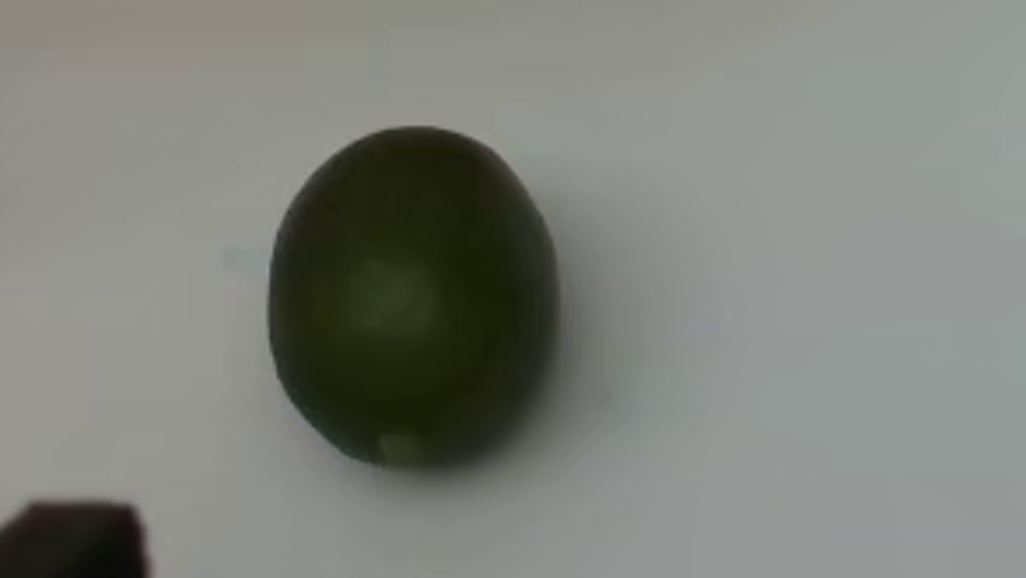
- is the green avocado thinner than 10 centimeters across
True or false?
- true
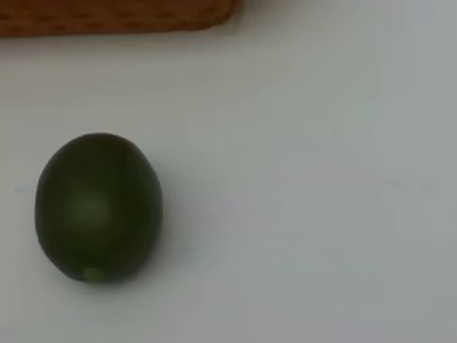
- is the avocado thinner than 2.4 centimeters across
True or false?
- false
